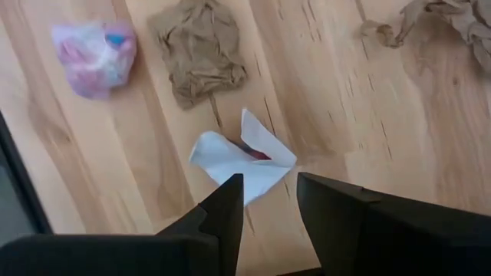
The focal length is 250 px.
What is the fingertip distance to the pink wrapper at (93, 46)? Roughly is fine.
15 cm.
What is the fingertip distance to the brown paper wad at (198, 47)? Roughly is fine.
12 cm.
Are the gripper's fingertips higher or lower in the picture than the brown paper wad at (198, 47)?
Lower.
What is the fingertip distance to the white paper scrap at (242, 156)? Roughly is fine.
8 cm.
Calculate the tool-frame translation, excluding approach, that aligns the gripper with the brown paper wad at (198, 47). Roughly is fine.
Left by 5 cm and up by 6 cm.
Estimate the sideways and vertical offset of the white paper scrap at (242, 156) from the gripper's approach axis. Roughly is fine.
Left by 1 cm and down by 2 cm.
